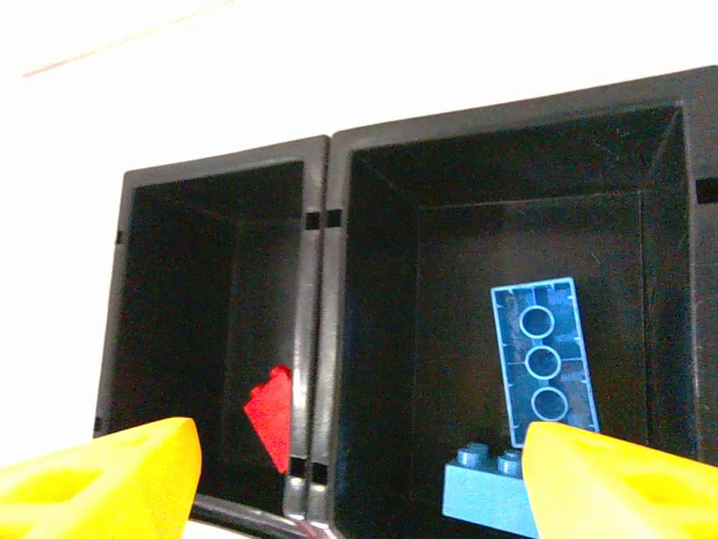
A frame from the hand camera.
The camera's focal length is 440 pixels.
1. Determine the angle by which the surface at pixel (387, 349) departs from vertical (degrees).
1
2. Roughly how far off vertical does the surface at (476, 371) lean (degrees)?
89
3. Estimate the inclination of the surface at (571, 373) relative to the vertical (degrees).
83
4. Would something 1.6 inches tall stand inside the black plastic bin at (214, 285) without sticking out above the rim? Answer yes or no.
yes
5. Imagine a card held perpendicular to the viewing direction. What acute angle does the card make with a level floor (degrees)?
28
